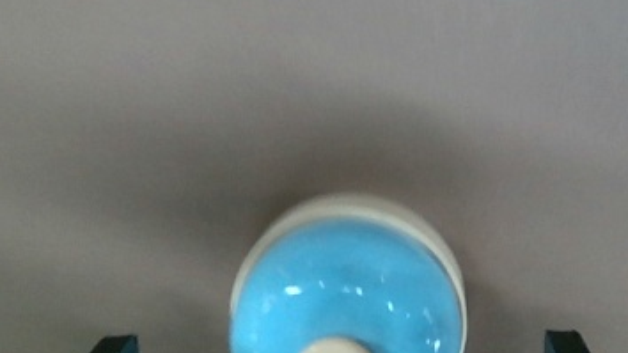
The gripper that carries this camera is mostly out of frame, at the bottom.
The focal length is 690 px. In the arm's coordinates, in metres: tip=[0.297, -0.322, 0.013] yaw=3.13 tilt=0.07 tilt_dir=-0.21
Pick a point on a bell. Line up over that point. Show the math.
Bell: at (345, 323)
Going straight down, the gripper lands at: (341, 346)
Offset right in the picture ≈ 0.002 m
Offset up in the picture ≈ 0.010 m
Picture right, in the arm's axes = (cos(yaw), sin(yaw)) = (cos(3.13), sin(3.13)) = (-1.000, 0.012)
Picture up, in the arm's axes = (-sin(yaw), cos(yaw)) = (-0.012, -1.000)
Move = offset right × picture right + offset up × picture up = 0.002 × (-1.000, 0.012) + 0.010 × (-0.012, -1.000) = (-0.002, -0.010) m
Goal = tip + move = (0.297, -0.322) + (-0.002, -0.010) = (0.295, -0.332) m
Distance to move = √((-0.002)² + (-0.010)²) = 0.010 m
Lined up before the move (within 0.02 m)? 0.010 < 0.02, so yes
